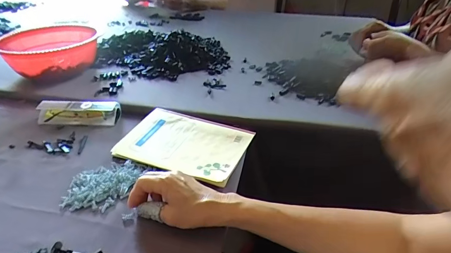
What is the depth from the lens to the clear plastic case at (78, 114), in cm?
59.9
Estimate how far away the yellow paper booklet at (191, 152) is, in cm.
52.0
